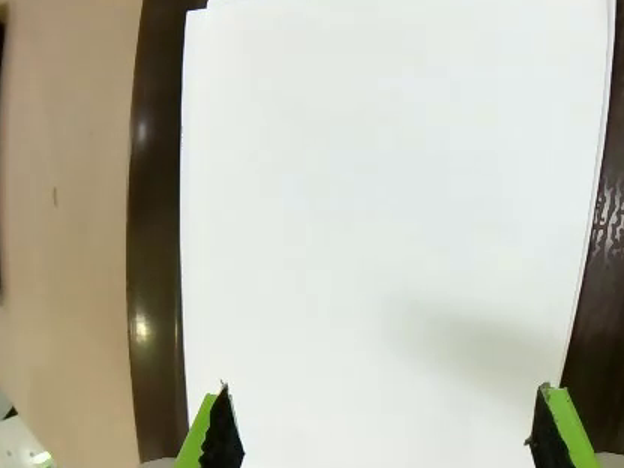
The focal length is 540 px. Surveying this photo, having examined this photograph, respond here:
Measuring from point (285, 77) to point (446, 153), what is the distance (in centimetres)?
9.1

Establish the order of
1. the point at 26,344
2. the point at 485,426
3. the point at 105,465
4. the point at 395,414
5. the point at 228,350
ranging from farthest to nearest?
the point at 26,344
the point at 105,465
the point at 228,350
the point at 395,414
the point at 485,426

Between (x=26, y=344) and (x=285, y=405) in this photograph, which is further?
(x=26, y=344)

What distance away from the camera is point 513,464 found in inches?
7.43

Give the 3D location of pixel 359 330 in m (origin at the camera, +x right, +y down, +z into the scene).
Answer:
(0.020, 0.042, 0.232)

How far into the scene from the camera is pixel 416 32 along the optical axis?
197mm

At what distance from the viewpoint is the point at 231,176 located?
0.906 feet

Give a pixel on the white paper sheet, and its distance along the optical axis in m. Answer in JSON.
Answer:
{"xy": [395, 251], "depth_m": 0.215}

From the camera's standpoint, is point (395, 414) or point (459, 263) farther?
point (395, 414)

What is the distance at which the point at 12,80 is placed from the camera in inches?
21.04

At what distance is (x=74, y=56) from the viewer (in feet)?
1.355

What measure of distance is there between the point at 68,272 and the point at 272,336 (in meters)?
0.276

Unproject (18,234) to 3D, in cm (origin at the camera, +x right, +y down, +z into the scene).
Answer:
(-33.4, 0.0, 55.4)

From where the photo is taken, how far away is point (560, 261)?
17.0 centimetres

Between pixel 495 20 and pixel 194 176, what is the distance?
0.184m

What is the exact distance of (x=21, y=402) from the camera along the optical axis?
26.14 inches

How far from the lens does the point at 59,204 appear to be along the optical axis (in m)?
0.456
